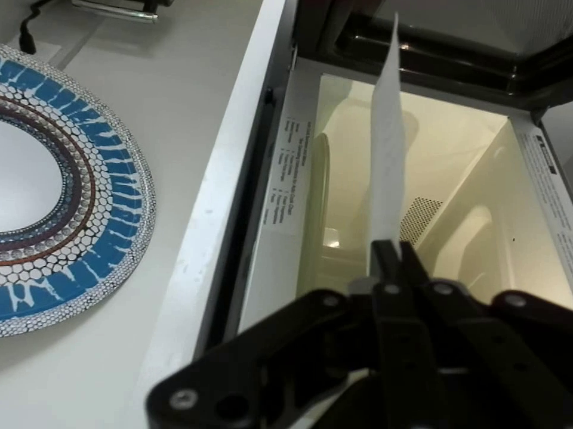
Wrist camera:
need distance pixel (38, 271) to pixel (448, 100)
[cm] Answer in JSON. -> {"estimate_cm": 51.0}
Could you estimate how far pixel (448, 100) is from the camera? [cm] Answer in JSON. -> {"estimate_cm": 42.3}
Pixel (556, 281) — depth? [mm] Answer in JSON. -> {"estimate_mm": 317}
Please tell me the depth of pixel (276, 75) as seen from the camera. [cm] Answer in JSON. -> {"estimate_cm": 40.2}
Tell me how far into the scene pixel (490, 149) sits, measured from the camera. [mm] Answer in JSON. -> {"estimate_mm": 452}
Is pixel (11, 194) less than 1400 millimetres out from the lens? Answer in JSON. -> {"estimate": true}
